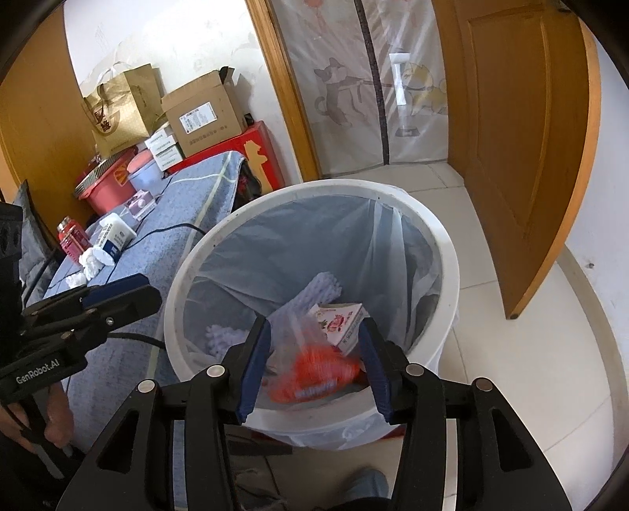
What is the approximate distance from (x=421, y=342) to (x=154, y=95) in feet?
3.60

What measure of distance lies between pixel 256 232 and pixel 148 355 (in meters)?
0.18

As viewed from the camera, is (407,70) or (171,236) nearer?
(171,236)

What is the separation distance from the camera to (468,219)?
2.835ft

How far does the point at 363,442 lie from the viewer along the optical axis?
165 millimetres

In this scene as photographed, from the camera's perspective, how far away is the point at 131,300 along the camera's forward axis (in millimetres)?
113

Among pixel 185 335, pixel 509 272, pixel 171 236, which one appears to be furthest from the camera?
pixel 509 272

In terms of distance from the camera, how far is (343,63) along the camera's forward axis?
0.85 metres

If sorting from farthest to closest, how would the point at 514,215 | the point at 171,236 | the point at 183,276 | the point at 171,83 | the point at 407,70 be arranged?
1. the point at 407,70
2. the point at 171,83
3. the point at 514,215
4. the point at 171,236
5. the point at 183,276

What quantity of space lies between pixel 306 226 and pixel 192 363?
0.19 m

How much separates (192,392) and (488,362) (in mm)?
720

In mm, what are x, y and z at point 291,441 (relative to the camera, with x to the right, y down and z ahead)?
(-17, 139, 153)

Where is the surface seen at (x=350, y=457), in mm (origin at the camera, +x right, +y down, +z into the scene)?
(93, 466, 443)

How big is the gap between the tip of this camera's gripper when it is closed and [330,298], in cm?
14.8

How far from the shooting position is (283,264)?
300 millimetres

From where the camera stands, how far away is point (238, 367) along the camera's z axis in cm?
8.0

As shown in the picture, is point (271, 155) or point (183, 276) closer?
point (183, 276)

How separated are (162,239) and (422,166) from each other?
1.36 meters

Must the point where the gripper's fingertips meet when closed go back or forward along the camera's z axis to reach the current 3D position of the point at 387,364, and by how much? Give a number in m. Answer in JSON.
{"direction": "back", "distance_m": 0.050}

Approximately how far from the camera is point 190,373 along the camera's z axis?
0.442 ft

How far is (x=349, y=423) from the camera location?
9.9 cm

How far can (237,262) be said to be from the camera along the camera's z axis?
0.27 metres

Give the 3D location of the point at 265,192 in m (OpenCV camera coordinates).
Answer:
(-0.183, -0.279, 0.895)

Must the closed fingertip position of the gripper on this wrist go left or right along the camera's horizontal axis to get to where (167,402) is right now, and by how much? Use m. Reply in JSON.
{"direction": "left", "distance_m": 0.050}

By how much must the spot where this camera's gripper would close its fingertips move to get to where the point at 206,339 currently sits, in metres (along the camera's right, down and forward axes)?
(-0.096, 0.031, 0.066)

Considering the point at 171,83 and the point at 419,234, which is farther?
the point at 171,83

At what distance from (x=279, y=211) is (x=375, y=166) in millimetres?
1203
